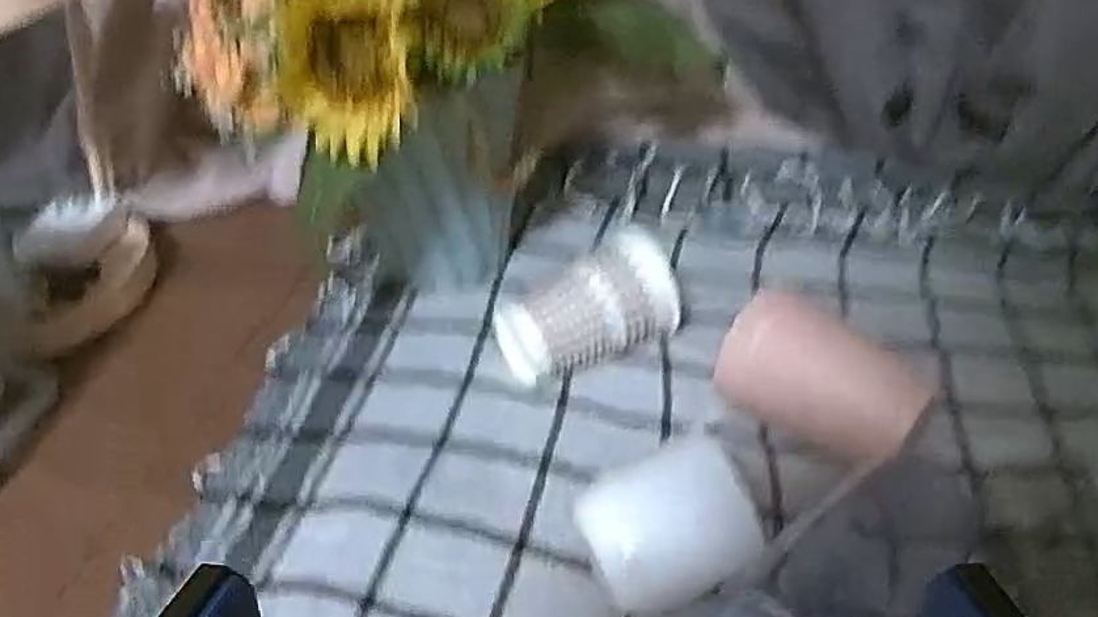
[request] Looking at this image, is the pink cup @ [792, 366] too wide for a gripper whose fingers open to 0.1 m?
[reply] Nope.
[request] To get to the pink cup @ [792, 366], does the white cup @ [667, 525] need to travel up or down in the frame?
[reply] Up.
[request] To sit in the horizontal centre of the image, should the pink cup @ [792, 366] move right or left?
[reply] Left.
[request] Is the width of the white cup @ [667, 525] over 0.036 m?
[reply] Yep.
